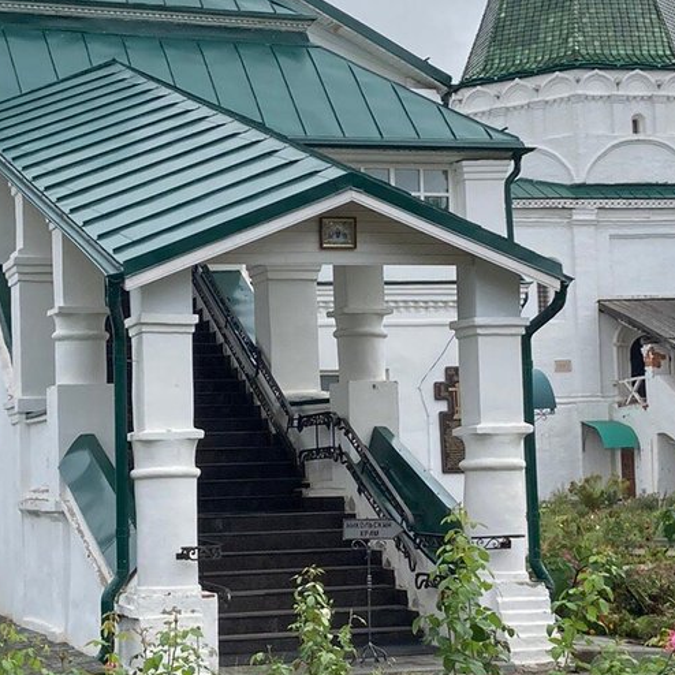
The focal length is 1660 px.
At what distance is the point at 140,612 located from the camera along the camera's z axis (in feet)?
38.8

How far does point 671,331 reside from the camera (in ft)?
126

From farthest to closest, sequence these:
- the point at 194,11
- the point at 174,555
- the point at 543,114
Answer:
1. the point at 543,114
2. the point at 194,11
3. the point at 174,555

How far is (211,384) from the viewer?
17375mm

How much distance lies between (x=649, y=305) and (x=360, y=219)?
91.8 ft

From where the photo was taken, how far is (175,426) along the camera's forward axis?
12134mm

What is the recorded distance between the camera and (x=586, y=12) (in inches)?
1647

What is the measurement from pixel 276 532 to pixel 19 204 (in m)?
3.88

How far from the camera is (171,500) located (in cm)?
1204

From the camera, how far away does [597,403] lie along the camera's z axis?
129ft

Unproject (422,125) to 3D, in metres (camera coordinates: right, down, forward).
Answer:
(1.02, -2.56, 20.24)

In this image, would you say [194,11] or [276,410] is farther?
[194,11]

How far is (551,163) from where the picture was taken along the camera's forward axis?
135 feet

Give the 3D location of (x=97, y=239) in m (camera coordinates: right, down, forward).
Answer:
(-1.78, -0.72, 12.30)

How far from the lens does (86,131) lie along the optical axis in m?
15.5

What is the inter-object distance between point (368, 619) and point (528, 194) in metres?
26.7

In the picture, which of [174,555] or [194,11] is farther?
[194,11]

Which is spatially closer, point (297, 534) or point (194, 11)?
point (297, 534)

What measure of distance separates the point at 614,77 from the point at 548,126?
194 cm

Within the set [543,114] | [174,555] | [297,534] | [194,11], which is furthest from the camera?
[543,114]

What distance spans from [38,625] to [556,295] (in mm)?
5370

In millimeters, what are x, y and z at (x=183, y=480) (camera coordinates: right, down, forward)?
(-1125, 1044, 12092)

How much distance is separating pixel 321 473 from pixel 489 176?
20.5 ft
